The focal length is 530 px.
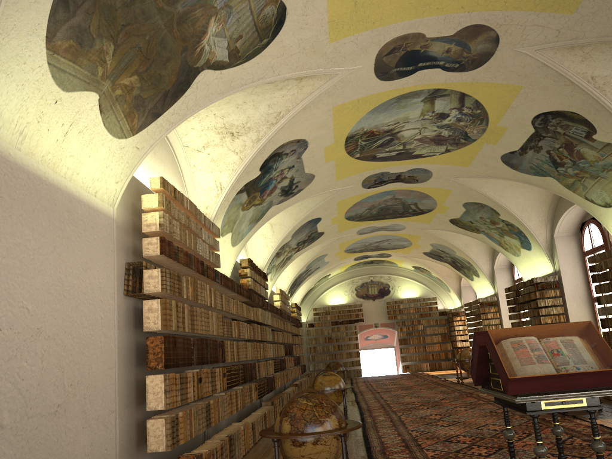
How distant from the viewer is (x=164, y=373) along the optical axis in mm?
9424

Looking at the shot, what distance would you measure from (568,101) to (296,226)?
34.0 ft

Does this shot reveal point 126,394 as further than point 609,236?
No

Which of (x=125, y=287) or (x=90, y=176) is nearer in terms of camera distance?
(x=90, y=176)

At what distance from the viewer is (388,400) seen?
18.3m

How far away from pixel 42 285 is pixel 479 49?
29.5 feet

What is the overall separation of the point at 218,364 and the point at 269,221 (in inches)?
277

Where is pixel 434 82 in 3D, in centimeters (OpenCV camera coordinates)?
(284, -350, 1175)

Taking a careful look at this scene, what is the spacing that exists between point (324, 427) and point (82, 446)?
282 centimetres

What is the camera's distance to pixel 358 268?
3745cm

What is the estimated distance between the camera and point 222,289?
41.6 feet

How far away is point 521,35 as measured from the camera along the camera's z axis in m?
9.95

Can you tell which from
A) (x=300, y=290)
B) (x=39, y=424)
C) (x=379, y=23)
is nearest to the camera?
(x=39, y=424)

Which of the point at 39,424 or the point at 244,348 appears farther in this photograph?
the point at 244,348

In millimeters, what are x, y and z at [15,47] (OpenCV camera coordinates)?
(-2753, -1827, 5027)

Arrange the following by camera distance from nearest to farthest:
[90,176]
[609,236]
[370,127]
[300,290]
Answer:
[90,176], [370,127], [609,236], [300,290]

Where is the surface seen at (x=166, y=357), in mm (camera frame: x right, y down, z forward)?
(-2037, 1708, 7736)

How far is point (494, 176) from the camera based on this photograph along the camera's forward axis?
17.0 m

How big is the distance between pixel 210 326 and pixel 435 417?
21.3 ft

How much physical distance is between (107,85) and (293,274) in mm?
21287

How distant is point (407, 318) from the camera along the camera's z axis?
35778 mm

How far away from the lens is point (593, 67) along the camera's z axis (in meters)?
10.6

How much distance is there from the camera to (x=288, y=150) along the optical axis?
1296 centimetres
